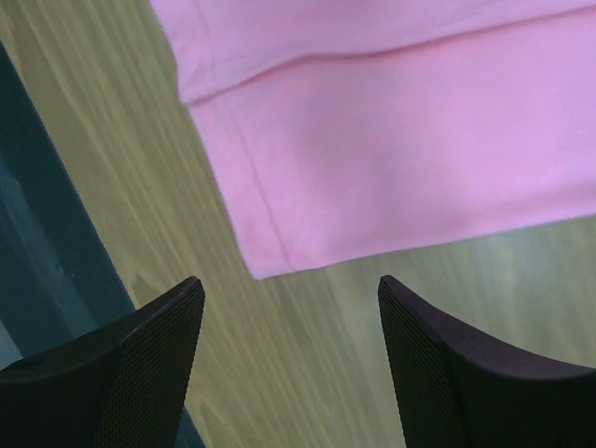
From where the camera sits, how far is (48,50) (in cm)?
23.6

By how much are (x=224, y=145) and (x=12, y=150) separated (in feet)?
0.482

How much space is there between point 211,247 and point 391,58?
14.7cm

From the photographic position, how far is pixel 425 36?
0.190m

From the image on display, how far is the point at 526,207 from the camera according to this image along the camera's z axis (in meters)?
0.204

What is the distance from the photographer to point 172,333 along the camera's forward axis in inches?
4.55

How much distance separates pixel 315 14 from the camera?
198 millimetres

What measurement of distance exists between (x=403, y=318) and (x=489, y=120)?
0.419 feet

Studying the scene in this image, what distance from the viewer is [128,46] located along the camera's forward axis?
0.737 feet

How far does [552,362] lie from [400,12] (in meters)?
0.168

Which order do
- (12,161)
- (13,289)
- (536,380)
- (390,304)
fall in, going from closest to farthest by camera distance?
(536,380) → (390,304) → (12,161) → (13,289)

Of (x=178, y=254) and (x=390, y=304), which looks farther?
(x=178, y=254)

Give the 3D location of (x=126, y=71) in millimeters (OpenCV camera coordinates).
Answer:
(-95, -84, 230)

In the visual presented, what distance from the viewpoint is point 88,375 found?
0.073m

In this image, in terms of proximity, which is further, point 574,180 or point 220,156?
point 220,156

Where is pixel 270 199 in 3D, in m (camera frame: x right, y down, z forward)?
(-0.015, -0.014, 0.236)

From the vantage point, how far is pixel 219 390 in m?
0.296

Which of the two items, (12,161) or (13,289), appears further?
(13,289)

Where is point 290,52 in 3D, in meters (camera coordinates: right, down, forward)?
(-0.004, -0.084, 0.206)

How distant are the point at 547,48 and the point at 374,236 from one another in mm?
118

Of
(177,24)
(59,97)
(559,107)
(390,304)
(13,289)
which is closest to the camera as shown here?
(390,304)

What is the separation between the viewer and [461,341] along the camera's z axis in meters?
0.086

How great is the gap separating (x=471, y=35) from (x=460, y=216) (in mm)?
86
